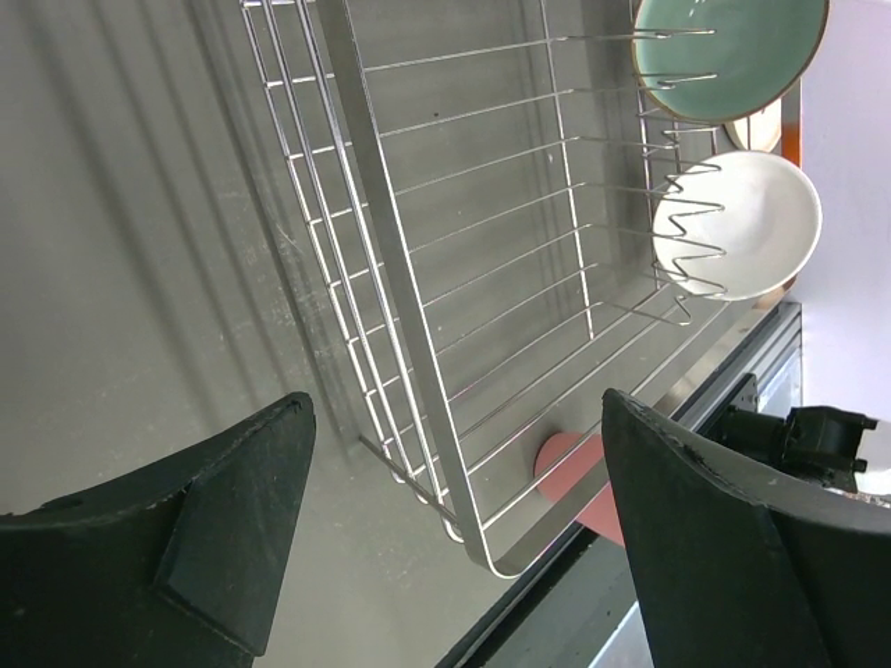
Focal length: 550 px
To slide the bowl at (753, 202) toward the centre of the photo, which side of it should I push, right or left?
right
If this photo were mirrored left to right, would the bowl at (753, 202) end up on the left half?
yes
